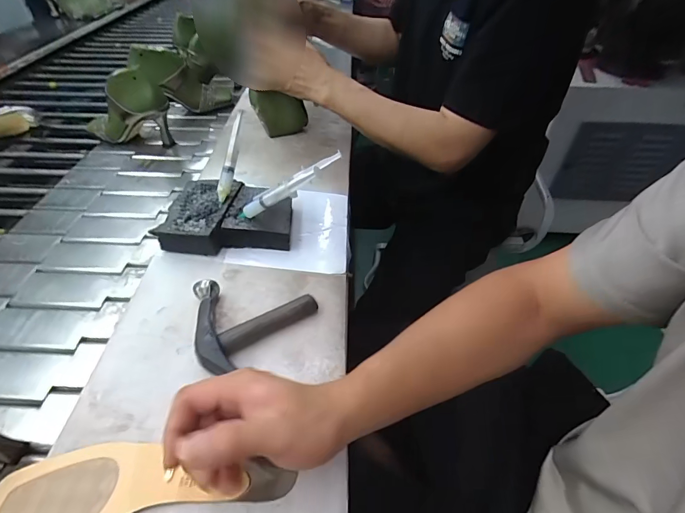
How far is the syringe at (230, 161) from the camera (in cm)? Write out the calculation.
Endpoints: (241, 109), (220, 203)
Physical size ~ 13.3 cm
Apparent size = sqrt((241 - 220)**2 + (203 - 109)**2) = 96 px
Focal length ~ 370 px
Depth = focal length * physical size / apparent size = 370 * 13.3 / 96 = 51.3 cm
